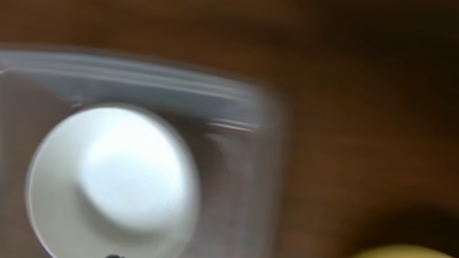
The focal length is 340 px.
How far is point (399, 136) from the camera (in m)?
0.262
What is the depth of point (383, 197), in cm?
26.2
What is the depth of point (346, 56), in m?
0.269
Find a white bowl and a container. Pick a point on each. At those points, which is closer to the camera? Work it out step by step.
White bowl: at (114, 177), depth ≈ 25.9 cm
Container: at (25, 88), depth ≈ 31.0 cm
Compare the depths: 25.9 < 31.0
Closer to the camera: white bowl
